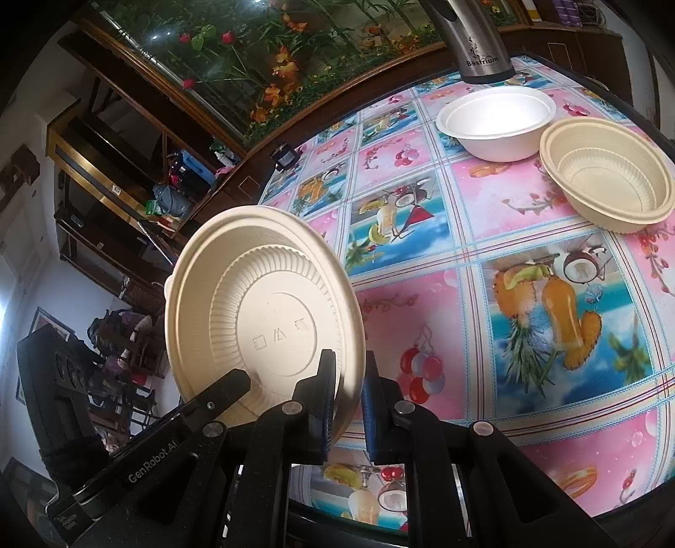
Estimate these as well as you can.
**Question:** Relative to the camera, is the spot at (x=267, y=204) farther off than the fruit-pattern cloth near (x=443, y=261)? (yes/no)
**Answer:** Yes.

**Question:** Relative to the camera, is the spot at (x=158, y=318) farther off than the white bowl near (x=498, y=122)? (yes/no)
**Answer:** Yes.

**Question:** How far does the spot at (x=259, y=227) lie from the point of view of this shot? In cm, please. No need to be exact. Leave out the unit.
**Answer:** 13

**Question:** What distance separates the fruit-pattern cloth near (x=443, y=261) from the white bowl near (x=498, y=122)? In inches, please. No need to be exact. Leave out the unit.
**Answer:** 9

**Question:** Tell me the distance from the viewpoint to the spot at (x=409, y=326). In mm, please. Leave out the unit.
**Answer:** 211

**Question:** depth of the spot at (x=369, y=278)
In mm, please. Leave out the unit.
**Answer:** 264

